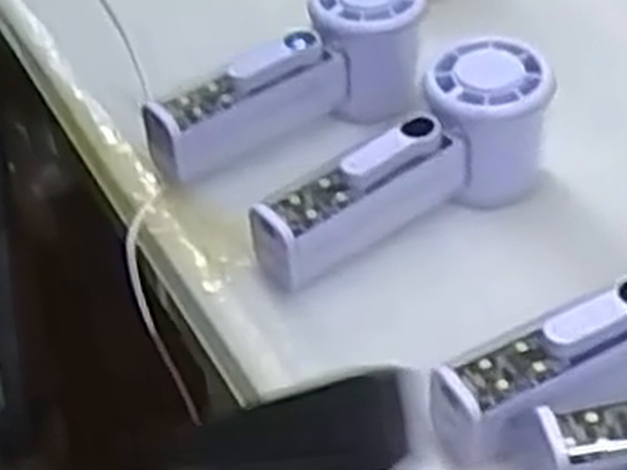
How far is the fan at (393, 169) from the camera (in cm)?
52.5
